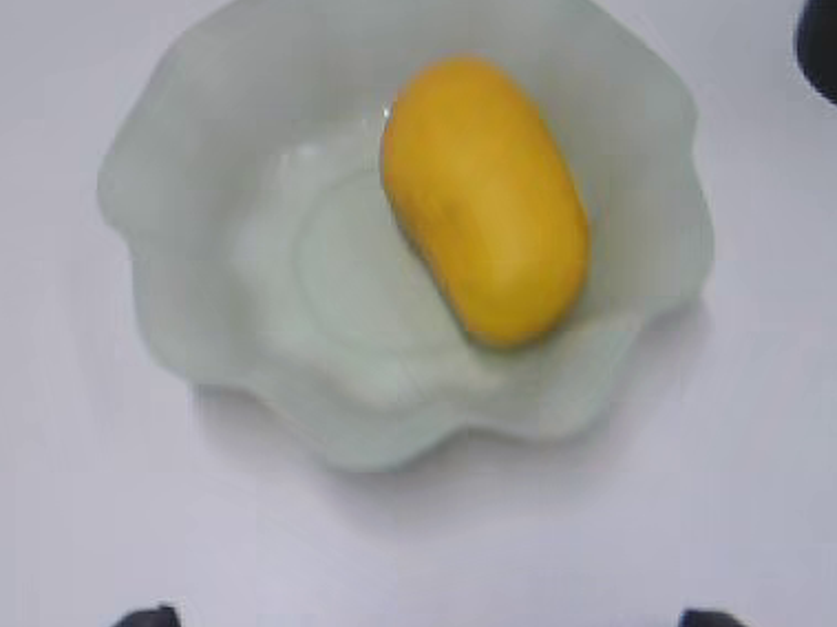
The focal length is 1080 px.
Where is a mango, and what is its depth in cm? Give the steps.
Pixel: (482, 195)
Endpoints: (418, 74), (553, 325)
Size in the image = sqrt((553 - 418)^2 + (325 - 74)^2) = 285 px
Actual size ≈ 10.4 cm
Distance from the camera = focal length * actual size / size in the image = 1080 * 10.4 / 285 = 39.4 cm
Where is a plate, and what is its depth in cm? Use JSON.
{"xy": [281, 288], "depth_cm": 41.4}
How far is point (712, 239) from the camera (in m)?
0.357
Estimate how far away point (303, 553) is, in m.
0.375
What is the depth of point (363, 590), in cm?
36.9
